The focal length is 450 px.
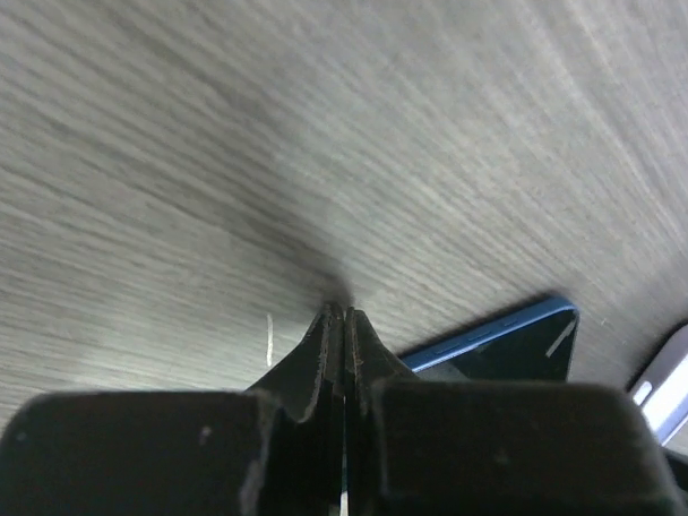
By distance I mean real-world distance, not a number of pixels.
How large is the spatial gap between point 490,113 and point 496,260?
58 mm

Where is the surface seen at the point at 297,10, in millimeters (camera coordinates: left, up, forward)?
(10, 54, 96)

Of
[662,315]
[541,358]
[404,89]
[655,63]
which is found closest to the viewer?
[404,89]

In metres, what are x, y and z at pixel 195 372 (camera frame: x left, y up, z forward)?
(0.048, -0.037, 0.145)

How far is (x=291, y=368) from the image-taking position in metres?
0.091

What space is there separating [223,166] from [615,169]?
0.137m

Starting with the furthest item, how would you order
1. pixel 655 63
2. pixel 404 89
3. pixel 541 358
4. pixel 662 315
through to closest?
pixel 662 315, pixel 541 358, pixel 655 63, pixel 404 89

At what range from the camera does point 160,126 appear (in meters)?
0.100

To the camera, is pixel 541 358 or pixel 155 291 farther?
pixel 541 358

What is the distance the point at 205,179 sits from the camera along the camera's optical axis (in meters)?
0.110

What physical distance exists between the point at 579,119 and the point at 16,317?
0.564 ft

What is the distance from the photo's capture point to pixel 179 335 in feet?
0.441

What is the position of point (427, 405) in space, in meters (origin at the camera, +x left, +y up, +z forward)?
(-0.006, -0.011, 0.033)

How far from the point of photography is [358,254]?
0.140 m

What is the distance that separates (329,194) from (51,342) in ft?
0.283

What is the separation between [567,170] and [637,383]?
0.191m

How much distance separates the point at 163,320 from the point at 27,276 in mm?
35

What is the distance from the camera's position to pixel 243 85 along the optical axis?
0.101 metres

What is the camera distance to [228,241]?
0.122m

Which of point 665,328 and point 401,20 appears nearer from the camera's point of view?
point 401,20

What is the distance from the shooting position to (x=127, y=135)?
99mm

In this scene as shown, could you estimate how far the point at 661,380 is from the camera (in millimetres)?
257

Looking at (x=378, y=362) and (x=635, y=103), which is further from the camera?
(x=635, y=103)
